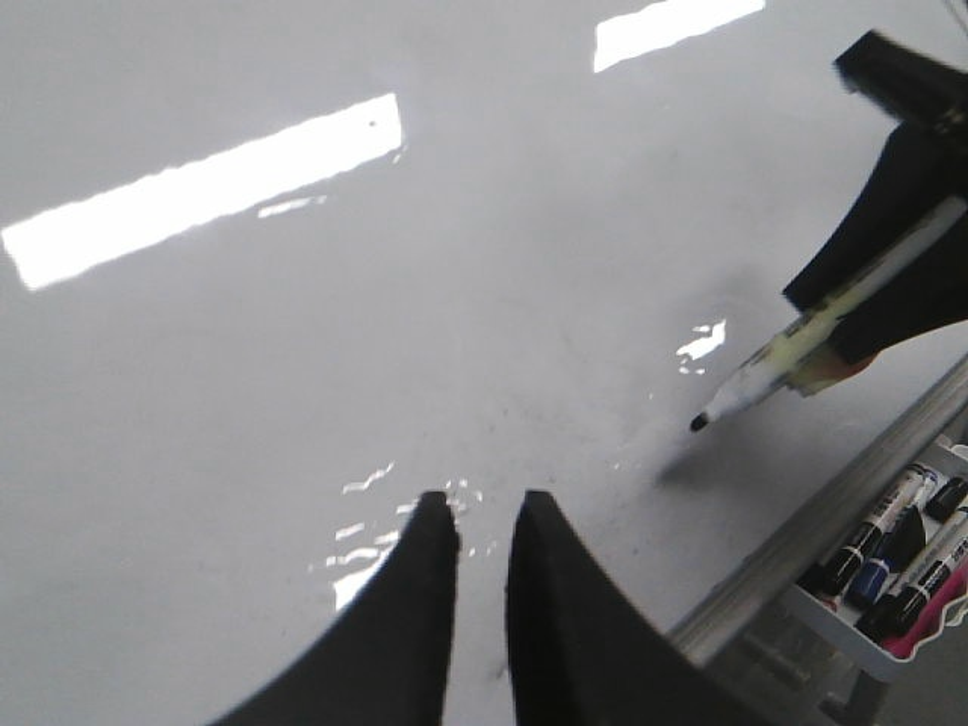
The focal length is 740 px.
Is it a move to the right to line the TCP up with the marker at (764, 374)? -> yes
